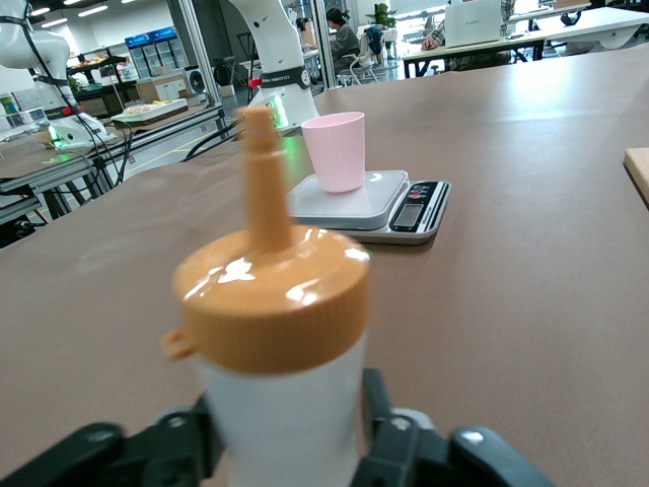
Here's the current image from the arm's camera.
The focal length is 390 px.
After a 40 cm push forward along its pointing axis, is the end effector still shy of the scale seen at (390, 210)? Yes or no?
no
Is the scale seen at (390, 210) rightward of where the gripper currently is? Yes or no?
yes
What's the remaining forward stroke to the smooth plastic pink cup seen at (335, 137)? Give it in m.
0.293
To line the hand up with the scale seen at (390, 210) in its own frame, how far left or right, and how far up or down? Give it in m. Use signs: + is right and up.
+0.085, +0.066
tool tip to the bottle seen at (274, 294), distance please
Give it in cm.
8.7
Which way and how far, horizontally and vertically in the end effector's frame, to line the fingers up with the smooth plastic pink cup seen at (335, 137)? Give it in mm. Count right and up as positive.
+23, +147
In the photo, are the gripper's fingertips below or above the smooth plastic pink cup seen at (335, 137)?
below
